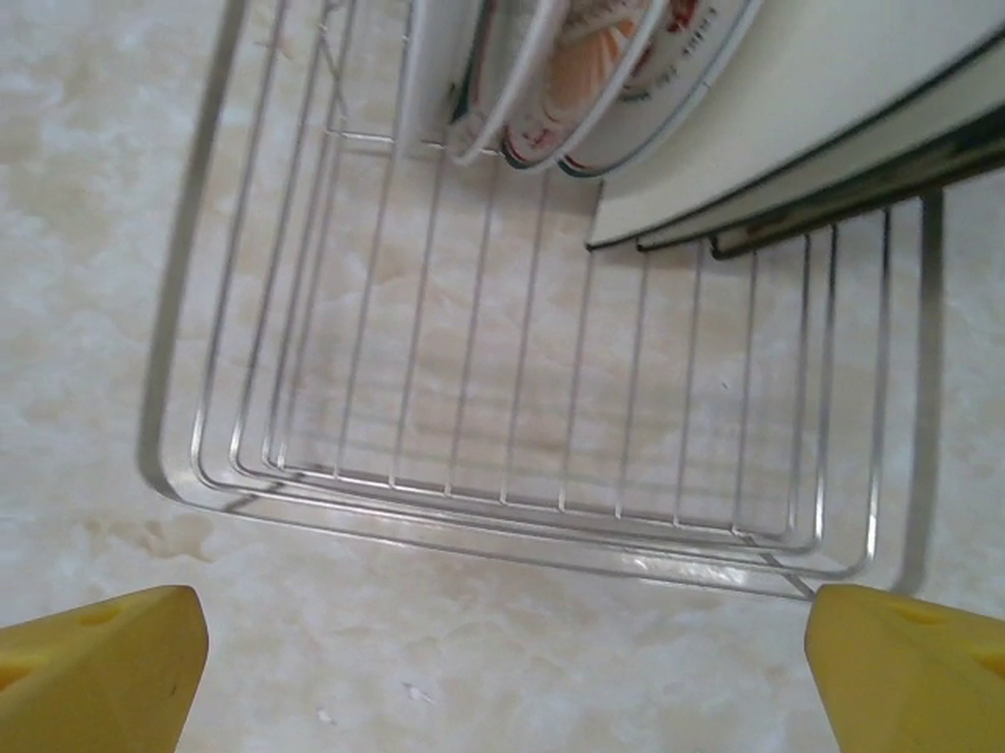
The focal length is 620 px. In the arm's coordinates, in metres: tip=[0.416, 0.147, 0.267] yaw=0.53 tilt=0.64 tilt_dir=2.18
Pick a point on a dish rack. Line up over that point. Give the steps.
Dish rack: at (396, 356)
Where the gripper would land: (529, 531)
Error right in the picture ≈ -0.076 m
Error up in the picture ≈ 0.100 m
Picture right, in the arm's axes = (cos(yaw), sin(yaw)) = (cos(0.53), sin(0.53)) = (0.863, 0.506)
Picture up, in the arm's axes = (-sin(yaw), cos(yaw)) = (-0.506, 0.863)
Move = error right × picture right + error up × picture up = -0.076 × (0.863, 0.506) + 0.100 × (-0.506, 0.863) = (-0.116, 0.048) m
Goal = tip + move = (0.416, 0.147) + (-0.116, 0.048) = (0.300, 0.195) m
Distance to move = √((-0.116)² + 0.048²) = 0.126 m
Already lined up (within 0.02 m)? 0.126 ≥ 0.02, so no
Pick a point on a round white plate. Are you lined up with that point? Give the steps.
Round white plate: at (522, 47)
Where the gripper would land: (529, 531)
Error right in the picture ≈ 0.002 m
Error up in the picture ≈ 0.189 m
Picture right, in the arm's axes = (cos(yaw), sin(yaw)) = (cos(0.53), sin(0.53)) = (0.863, 0.506)
Picture up, in the arm's axes = (-sin(yaw), cos(yaw)) = (-0.506, 0.863)
Move = error right × picture right + error up × picture up = 0.002 × (0.863, 0.506) + 0.189 × (-0.506, 0.863) = (-0.094, 0.164) m
Goal = tip + move = (0.416, 0.147) + (-0.094, 0.164) = (0.322, 0.311) m
Distance to move = √((-0.094)² + 0.164²) = 0.189 m
Lined up (within 0.02 m)? 0.189 ≥ 0.02, so no
